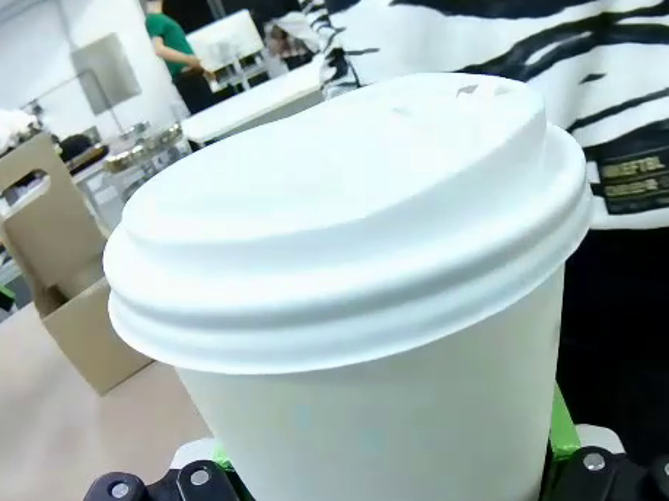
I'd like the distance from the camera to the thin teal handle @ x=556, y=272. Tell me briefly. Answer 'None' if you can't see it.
None
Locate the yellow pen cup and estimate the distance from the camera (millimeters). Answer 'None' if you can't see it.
None
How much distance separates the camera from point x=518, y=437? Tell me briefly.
Looking through the camera, point x=518, y=437 is about 83 millimetres away.
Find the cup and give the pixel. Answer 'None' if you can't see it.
x=366, y=329
